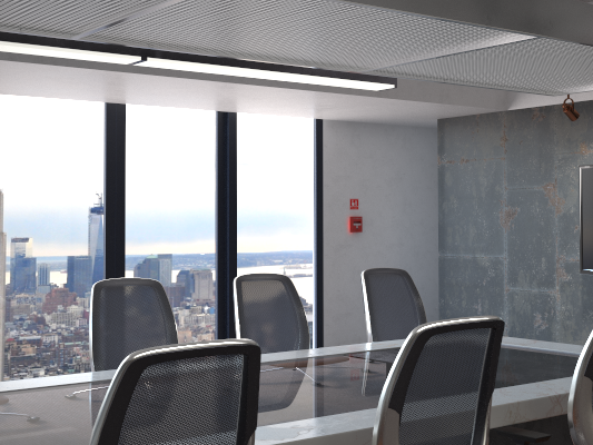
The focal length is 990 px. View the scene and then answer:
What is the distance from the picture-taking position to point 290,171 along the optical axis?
10.2 metres

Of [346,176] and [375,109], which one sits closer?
[375,109]

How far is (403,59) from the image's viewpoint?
16.7ft

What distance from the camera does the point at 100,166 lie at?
9.12 m

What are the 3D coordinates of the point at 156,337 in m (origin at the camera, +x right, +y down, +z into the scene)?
(-0.76, 0.62, 5.48)

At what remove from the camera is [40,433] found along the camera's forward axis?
3.51 metres

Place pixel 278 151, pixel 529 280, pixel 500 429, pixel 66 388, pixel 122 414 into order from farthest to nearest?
pixel 278 151 → pixel 529 280 → pixel 66 388 → pixel 500 429 → pixel 122 414

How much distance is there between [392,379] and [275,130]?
7.21m

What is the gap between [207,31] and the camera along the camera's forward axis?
4.41m

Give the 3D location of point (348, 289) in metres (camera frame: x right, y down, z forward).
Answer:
(0.56, 0.72, 10.59)

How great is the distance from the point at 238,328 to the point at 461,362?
2597mm

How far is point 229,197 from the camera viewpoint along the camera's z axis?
9787mm

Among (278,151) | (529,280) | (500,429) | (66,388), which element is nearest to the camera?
(500,429)

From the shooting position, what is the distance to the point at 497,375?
4.56 metres

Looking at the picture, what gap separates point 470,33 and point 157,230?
18.2 feet

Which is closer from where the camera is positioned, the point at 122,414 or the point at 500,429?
the point at 122,414

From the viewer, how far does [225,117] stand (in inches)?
387

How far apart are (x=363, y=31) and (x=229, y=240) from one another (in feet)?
18.4

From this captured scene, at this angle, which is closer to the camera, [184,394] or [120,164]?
[184,394]

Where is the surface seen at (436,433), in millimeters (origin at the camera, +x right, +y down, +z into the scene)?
(466, 700, 3271)

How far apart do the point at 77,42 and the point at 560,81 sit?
286 centimetres

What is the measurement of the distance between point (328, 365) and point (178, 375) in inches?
95.8

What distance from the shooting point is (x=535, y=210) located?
9.06 metres
